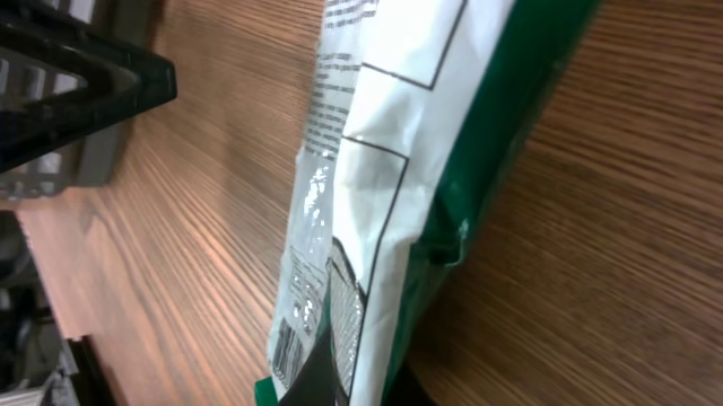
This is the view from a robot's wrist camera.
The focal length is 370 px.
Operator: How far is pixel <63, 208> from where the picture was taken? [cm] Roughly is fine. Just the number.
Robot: 47
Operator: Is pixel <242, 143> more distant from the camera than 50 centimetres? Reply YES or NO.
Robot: NO
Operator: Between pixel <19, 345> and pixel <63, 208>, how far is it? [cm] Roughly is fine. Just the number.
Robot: 202
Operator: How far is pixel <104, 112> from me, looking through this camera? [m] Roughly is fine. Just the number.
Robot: 0.13
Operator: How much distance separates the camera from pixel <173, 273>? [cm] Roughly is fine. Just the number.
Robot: 29
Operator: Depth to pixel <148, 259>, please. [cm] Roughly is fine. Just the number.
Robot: 31
